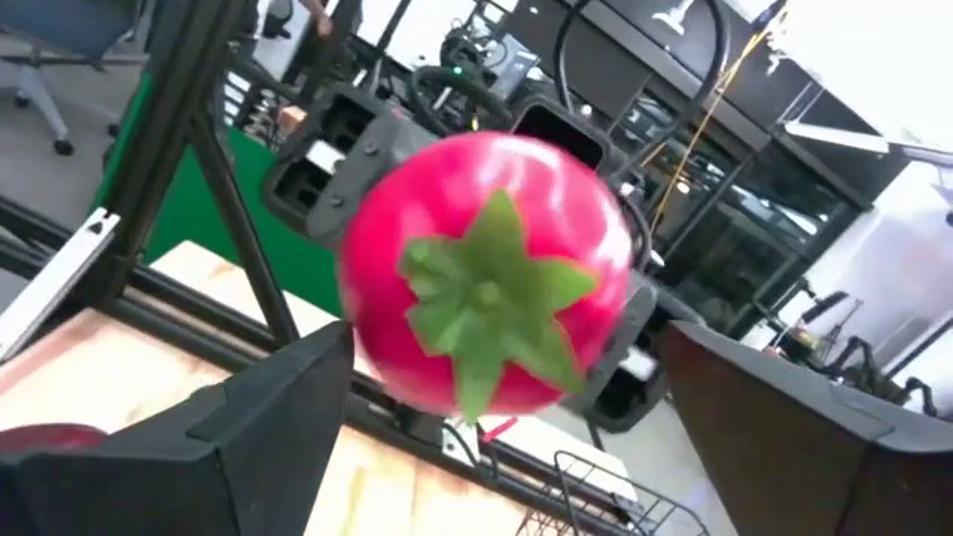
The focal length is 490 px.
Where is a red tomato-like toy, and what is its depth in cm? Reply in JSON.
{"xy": [484, 259], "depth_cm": 9.6}
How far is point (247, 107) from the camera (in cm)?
148.3
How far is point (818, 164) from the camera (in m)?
4.115
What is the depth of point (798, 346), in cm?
367.9
